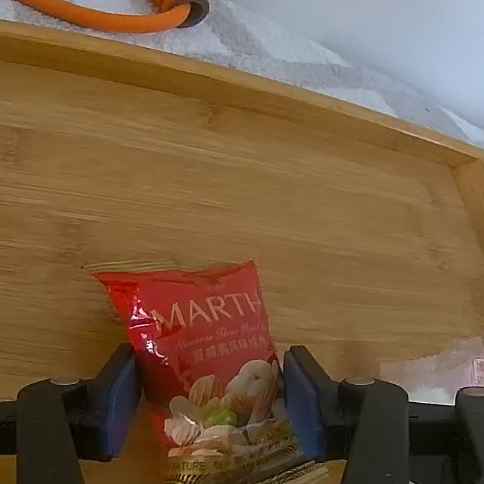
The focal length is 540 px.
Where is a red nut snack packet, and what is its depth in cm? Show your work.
Location: (197, 327)
Endpoints: (174, 269), (245, 480)
Apparent span = sqrt((245 - 174)**2 + (480 - 269)**2) = 223 px
Real span ~ 6.4 cm
Distance = focal length * real span / apparent span = 540 * 6.4 / 223 = 15.5 cm
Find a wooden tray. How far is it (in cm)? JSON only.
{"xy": [29, 156], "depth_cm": 21.0}
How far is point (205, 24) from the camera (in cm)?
34.8
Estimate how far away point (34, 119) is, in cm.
22.1
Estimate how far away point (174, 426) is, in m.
0.137
